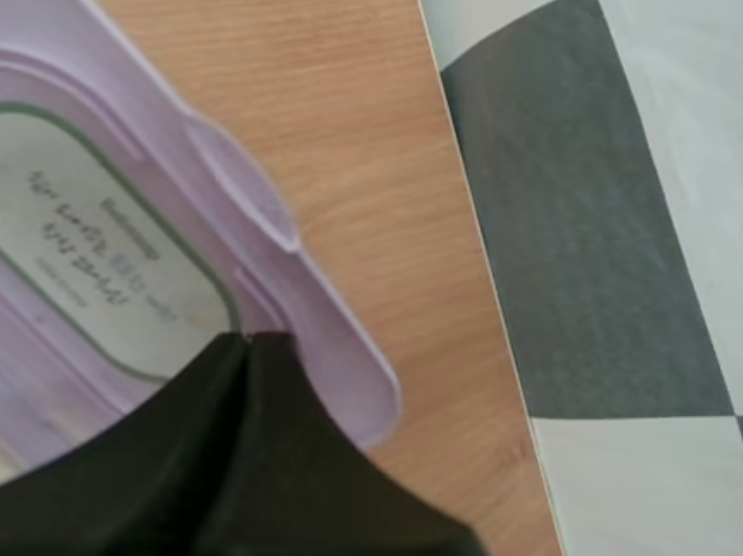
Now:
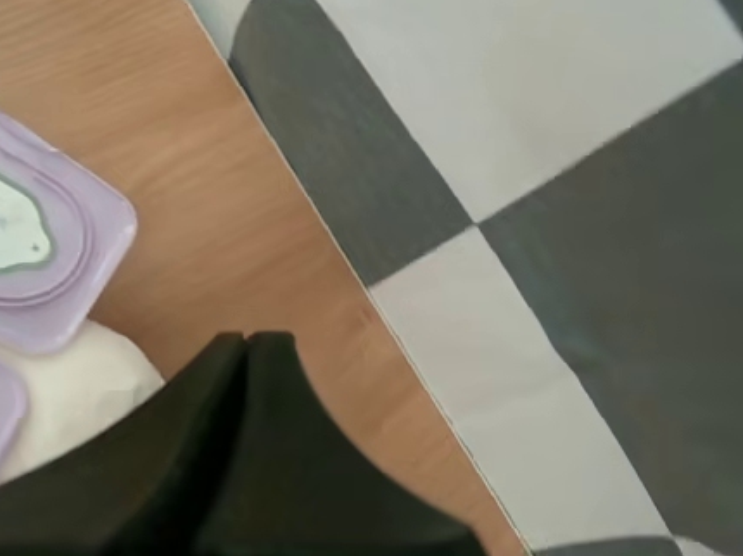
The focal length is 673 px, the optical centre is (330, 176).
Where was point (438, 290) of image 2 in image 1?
[636, 465]
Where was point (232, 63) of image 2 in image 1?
[447, 81]
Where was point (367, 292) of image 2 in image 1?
[529, 423]
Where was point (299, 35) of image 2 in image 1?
[569, 86]
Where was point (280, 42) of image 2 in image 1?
[534, 83]
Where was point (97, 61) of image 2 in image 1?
[296, 34]
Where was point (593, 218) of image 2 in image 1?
out of view
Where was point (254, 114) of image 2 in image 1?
[458, 155]
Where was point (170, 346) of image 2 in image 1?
hidden
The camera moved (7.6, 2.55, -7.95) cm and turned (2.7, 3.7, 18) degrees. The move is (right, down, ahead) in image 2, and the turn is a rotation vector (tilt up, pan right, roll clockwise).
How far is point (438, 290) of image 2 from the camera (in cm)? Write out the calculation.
Same point in image 1: (636, 465)
Lens distortion: small
With the camera's turn undone = (636, 465) rotated by (-2.7, -3.7, -18) degrees = (668, 392)
Disparity in x = 668 - 438 = 230 px
Pixels from centre = 668 - 330 = 338 px
Depth = (focal length * move right - pixels from centre * move ahead) / disparity = (673 * 7.6 - 338 * (-7.95)) / 230 = (5114.8 - (-2687.1)) / 230 = 7801.9 / 230 = 33.9 cm
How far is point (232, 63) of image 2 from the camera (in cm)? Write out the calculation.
Same point in image 1: (447, 81)
Lens distortion: small
With the camera's turn undone = (447, 81) rotated by (-2.7, -3.7, -18) degrees = (373, 89)
Disparity in x = 373 - 232 = 141 px
Pixels from centre = 373 - 330 = 43 px
Depth = (focal length * move right - pixels from centre * move ahead) / disparity = (673 * 7.6 - 43 * (-7.95)) / 141 = (5114.8 - (-341.85)) / 141 = 5456.65 / 141 = 38.7 cm
